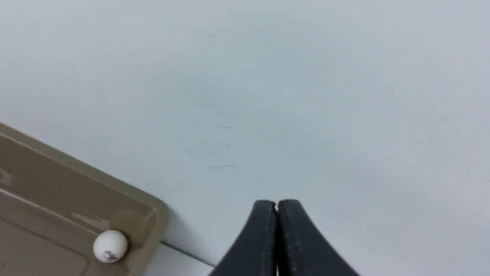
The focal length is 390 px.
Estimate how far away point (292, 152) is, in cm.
33.6
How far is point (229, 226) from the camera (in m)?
0.485
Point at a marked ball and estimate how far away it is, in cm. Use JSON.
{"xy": [110, 245], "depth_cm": 49.0}
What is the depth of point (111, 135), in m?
0.400
